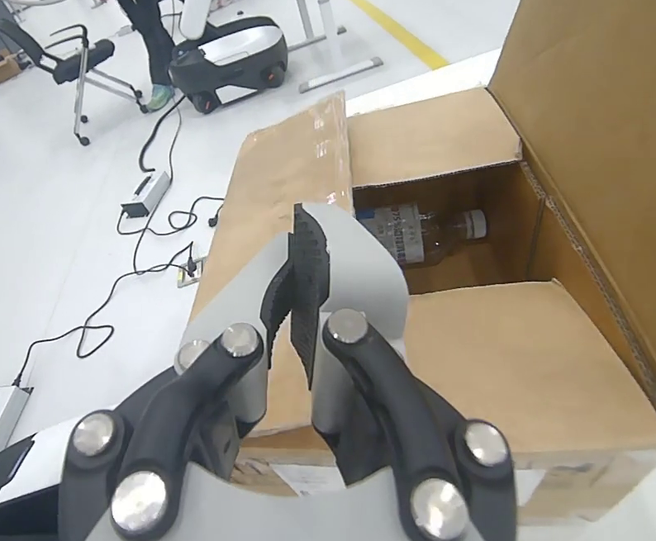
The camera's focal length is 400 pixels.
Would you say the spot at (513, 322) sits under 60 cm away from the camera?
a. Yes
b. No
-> a. Yes
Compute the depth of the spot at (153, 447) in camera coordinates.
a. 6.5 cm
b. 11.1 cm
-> a. 6.5 cm
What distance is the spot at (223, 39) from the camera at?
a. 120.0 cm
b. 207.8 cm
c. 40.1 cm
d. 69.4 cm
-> b. 207.8 cm
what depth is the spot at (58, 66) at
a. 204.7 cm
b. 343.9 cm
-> a. 204.7 cm
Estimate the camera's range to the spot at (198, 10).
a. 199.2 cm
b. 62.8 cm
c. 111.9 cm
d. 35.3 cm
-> a. 199.2 cm
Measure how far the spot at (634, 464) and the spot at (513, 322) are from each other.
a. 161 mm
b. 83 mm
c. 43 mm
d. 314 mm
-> b. 83 mm
